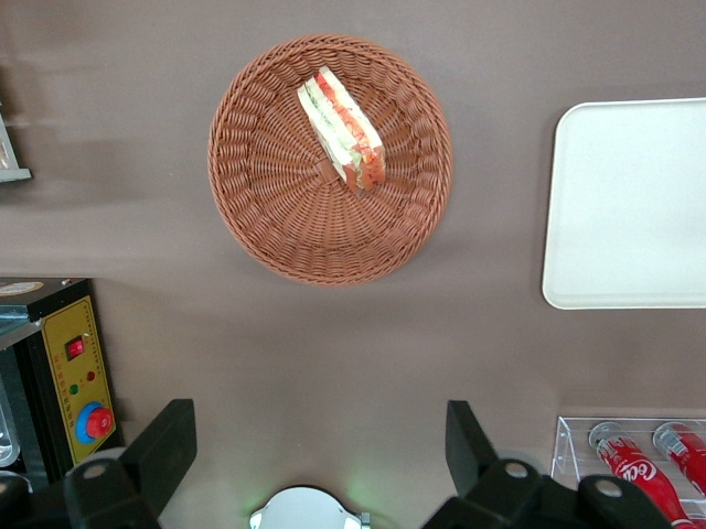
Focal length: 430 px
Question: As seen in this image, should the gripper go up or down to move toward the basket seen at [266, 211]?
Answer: up

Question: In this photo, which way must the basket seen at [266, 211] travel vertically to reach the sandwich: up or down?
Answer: up

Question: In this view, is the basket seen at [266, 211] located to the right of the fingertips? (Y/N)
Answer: N

